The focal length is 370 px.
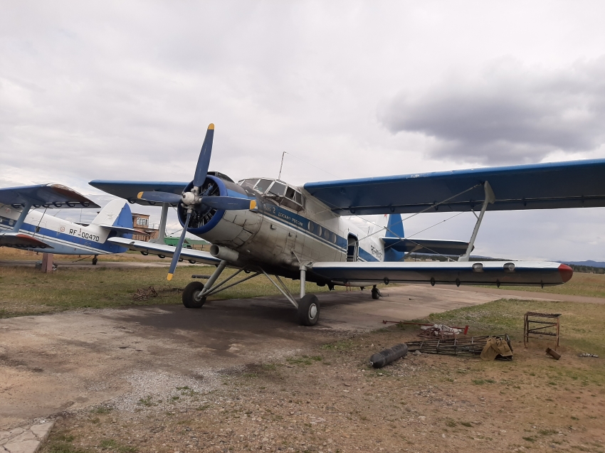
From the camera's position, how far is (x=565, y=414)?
4.46 m

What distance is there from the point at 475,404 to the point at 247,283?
17006 mm

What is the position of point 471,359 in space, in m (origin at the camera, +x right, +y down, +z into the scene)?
(3.17, 2.49, 6.97)

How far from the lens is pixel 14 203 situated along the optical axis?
19781 millimetres

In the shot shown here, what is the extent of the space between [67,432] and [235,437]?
148 centimetres

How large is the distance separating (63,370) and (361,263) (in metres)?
6.94

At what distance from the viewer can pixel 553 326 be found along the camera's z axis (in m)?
10.8

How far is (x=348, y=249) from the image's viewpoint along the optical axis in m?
13.6

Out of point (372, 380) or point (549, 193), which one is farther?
point (549, 193)

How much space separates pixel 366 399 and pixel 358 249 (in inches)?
382

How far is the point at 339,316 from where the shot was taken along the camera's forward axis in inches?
464

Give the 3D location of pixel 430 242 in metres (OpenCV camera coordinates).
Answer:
(5.34, 0.65, 15.53)

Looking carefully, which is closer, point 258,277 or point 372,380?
point 372,380

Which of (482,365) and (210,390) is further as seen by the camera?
(482,365)

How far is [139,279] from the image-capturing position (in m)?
18.7

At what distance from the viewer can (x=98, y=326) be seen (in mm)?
7680

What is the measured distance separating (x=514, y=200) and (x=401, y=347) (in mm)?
6507

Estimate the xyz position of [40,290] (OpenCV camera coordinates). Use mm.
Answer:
(-8605, 2107, 12234)

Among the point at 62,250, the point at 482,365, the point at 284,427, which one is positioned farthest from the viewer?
the point at 62,250

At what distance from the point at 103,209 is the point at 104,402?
85.4 ft

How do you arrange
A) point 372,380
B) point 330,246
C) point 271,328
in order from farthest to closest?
point 330,246 → point 271,328 → point 372,380

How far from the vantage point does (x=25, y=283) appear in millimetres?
14008

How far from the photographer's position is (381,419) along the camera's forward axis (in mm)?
4016
